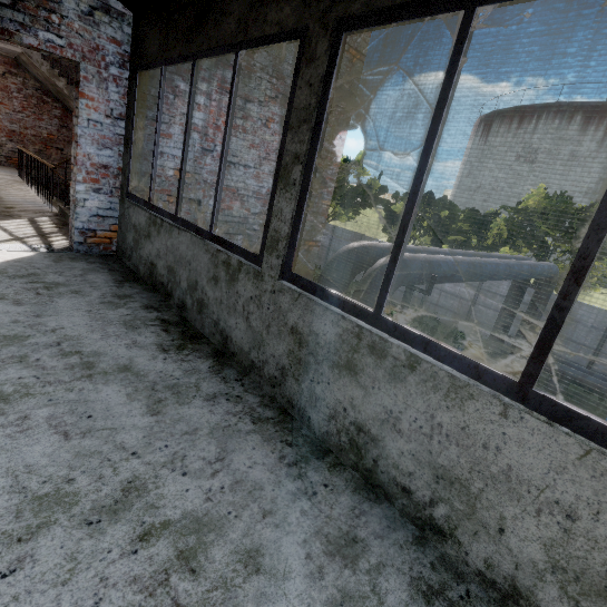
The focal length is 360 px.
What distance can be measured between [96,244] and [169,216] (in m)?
1.76

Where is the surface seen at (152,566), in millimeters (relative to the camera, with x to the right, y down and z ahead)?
(-568, 977, 1332)

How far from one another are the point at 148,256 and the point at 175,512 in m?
3.11

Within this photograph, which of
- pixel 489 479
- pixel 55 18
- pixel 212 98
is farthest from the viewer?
pixel 212 98

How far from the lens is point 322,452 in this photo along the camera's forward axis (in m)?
2.13

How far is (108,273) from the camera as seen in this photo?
4.08m

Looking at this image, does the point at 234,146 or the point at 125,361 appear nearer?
the point at 125,361

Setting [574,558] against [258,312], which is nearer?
[574,558]

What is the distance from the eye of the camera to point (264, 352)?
257 centimetres

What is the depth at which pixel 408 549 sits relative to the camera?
1.67m

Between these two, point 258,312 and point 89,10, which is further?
point 89,10

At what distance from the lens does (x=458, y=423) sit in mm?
1616

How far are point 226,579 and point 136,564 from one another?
340 mm

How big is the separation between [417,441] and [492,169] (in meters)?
92.1

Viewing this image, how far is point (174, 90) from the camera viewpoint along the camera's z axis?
4.56m

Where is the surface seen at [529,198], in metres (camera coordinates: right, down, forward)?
(12.88, -6.03, 20.89)

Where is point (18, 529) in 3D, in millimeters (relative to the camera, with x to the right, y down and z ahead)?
(-1083, 855, 1326)

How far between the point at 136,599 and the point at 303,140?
229 centimetres

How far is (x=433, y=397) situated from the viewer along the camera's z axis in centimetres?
169

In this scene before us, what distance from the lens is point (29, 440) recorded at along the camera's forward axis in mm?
1700

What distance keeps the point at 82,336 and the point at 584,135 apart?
87598mm

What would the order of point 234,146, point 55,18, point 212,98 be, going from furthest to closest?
point 234,146, point 212,98, point 55,18

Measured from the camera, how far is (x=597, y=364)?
1729cm
